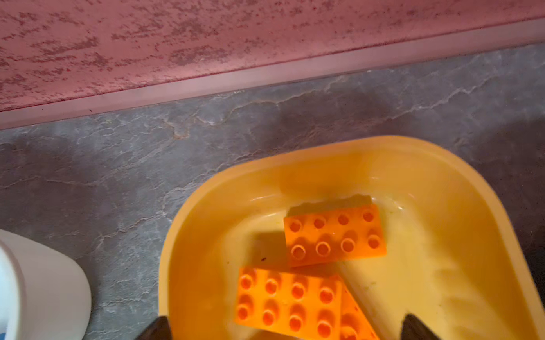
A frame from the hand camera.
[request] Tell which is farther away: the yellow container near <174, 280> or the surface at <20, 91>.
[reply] the surface at <20, 91>
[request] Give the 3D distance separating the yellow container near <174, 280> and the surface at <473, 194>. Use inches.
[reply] around 6 inches
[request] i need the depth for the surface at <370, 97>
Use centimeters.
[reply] around 21 centimeters
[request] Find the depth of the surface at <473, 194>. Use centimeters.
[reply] around 12 centimeters
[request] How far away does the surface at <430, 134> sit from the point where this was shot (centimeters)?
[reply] around 19 centimeters
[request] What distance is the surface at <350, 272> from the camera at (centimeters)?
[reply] around 17 centimeters
